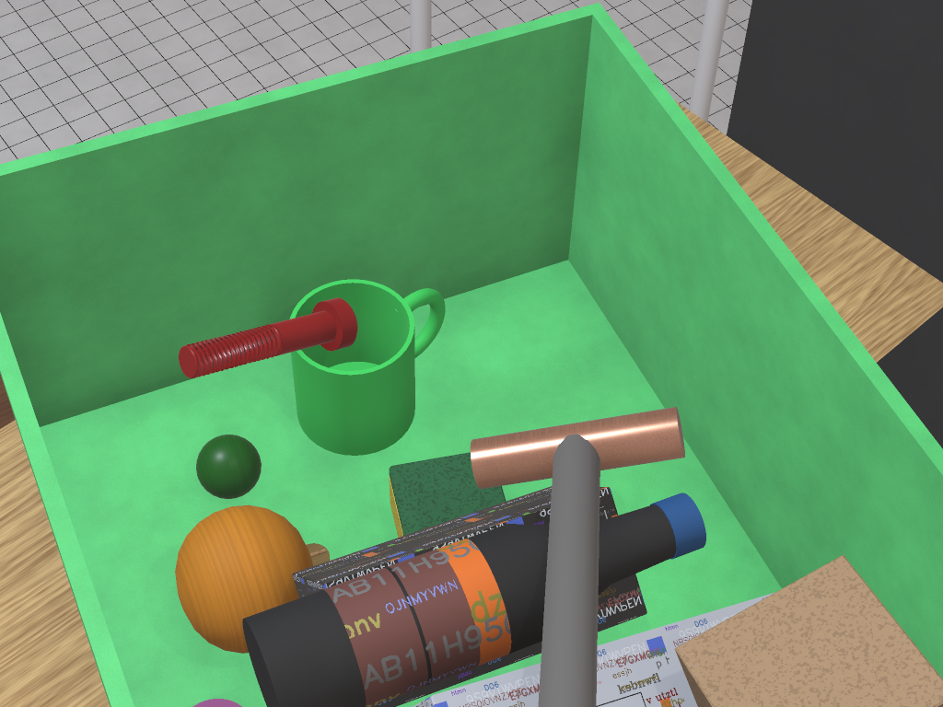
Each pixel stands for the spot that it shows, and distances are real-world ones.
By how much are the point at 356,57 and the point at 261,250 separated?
1.408m

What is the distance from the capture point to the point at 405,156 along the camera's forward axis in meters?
0.994

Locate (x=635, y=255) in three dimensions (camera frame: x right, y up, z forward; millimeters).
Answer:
(104, 62, 1023)

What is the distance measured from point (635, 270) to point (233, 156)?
10.57 inches

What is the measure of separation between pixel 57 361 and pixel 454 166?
0.275m

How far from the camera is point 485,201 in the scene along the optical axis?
1056mm

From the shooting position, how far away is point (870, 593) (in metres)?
0.709

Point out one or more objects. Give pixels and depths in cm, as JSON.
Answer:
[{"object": "bolt", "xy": [273, 340], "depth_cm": 94.9}, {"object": "mug", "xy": [370, 394], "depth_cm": 98.1}]

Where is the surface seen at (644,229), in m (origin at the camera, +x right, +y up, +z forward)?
(0.107, 0.077, 0.998)

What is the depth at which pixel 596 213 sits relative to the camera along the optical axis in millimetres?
1063

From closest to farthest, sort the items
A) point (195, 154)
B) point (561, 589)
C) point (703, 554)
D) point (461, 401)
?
1. point (561, 589)
2. point (195, 154)
3. point (703, 554)
4. point (461, 401)

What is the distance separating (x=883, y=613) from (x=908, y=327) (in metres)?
0.447

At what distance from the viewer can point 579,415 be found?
3.448ft

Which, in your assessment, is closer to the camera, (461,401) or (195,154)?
(195,154)

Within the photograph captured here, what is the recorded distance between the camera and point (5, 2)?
2.423 m

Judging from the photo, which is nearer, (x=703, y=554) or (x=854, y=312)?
(x=703, y=554)

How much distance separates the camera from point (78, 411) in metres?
1.040

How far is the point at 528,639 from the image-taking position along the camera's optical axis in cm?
77.8
